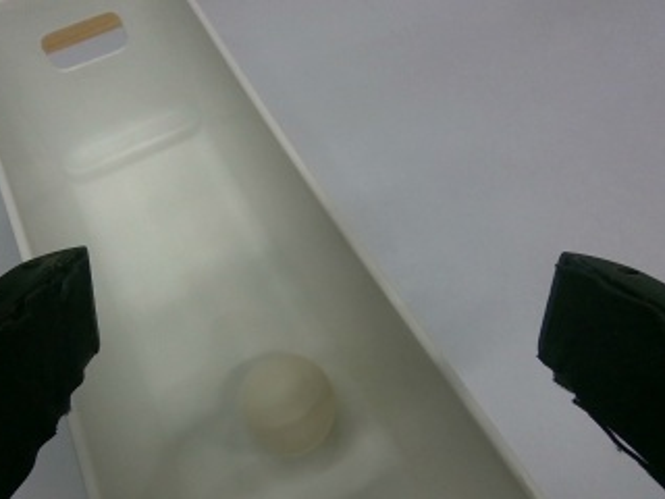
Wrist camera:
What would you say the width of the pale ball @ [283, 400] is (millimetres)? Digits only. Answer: 44
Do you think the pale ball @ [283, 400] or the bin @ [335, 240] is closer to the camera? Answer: bin
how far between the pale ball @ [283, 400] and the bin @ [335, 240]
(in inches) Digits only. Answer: 3.7
